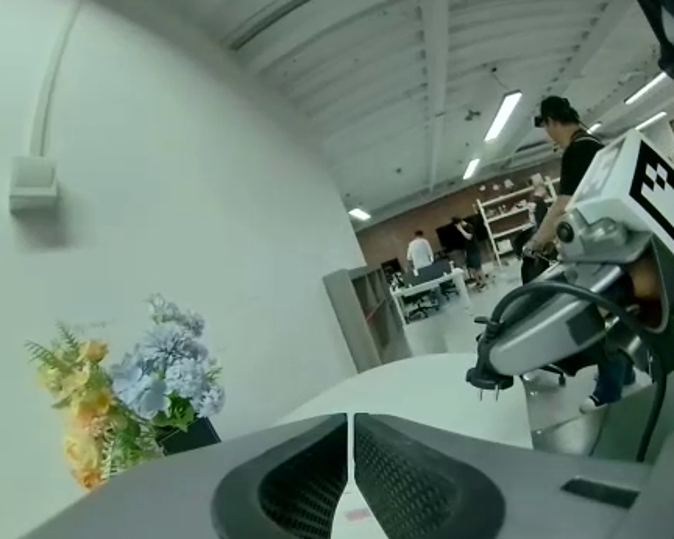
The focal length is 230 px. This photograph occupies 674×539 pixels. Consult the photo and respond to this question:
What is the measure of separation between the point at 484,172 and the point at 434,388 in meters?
4.695

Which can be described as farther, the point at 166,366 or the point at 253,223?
the point at 253,223

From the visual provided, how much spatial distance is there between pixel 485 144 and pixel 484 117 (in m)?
0.593

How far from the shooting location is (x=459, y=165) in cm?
392.0

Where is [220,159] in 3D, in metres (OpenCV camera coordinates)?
(-0.420, -0.407, 0.791)

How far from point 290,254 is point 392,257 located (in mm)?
3441

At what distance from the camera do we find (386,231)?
4.222 metres

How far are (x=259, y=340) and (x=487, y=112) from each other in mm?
4051

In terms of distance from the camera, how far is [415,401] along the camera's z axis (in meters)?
0.362

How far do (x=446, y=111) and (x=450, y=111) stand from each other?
6.3 cm

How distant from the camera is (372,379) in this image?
51.2 cm

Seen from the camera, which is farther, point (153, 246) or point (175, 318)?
point (153, 246)

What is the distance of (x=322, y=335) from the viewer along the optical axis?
3.261 ft

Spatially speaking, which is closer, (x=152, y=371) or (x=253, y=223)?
(x=152, y=371)

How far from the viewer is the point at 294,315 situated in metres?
0.866

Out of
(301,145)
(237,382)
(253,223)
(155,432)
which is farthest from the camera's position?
(301,145)

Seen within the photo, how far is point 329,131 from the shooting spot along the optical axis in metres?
2.559

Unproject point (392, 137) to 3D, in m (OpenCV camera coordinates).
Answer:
(0.722, -1.794, 2.975)

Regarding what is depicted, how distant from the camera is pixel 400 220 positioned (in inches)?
163.78

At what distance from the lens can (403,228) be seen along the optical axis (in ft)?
13.621

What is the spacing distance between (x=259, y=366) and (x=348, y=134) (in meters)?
2.853

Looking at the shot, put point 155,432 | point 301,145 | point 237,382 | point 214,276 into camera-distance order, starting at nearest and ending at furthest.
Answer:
point 155,432, point 237,382, point 214,276, point 301,145

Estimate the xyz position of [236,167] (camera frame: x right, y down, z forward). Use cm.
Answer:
(-39.1, -40.5, 86.8)
